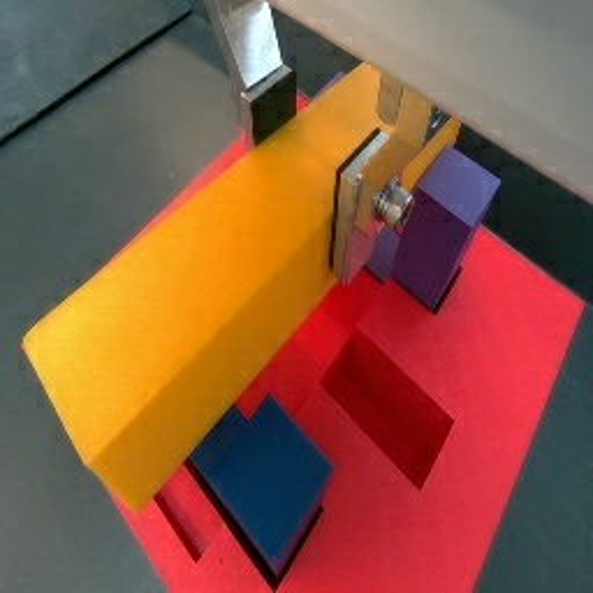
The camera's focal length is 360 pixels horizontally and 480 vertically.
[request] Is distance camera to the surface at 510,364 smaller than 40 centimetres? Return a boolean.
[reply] true
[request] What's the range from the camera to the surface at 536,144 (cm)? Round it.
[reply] 6
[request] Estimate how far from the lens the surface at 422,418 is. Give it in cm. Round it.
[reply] 20
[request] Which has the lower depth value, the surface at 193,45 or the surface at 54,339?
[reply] surface at 54,339
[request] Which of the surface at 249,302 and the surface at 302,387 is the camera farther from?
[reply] surface at 302,387
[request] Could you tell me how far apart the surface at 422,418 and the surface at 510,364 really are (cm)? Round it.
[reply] 5
